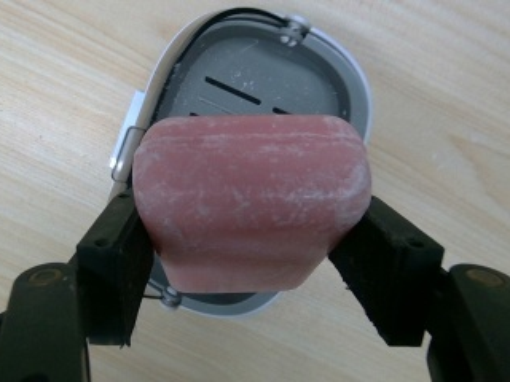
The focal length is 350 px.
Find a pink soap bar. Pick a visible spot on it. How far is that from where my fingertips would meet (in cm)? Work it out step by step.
Where the fingertips would meet: pixel (240, 210), depth ≈ 11.2 cm
Pink soap bar: pixel (252, 182), depth ≈ 7.4 cm
Forward = object depth − fingertip depth = 7.4 − 11.2 = -3.8 cm
Right of the fingertips ≈ 0.0 cm
Down from the fingertips ≈ -0.8 cm
Distance = √(forward² + right² + down²) = √((-3.8)² + 0.0² + (-0.8)²) = 3.9 cm
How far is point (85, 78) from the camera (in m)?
0.182
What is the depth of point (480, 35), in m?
0.163
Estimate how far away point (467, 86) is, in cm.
16.9
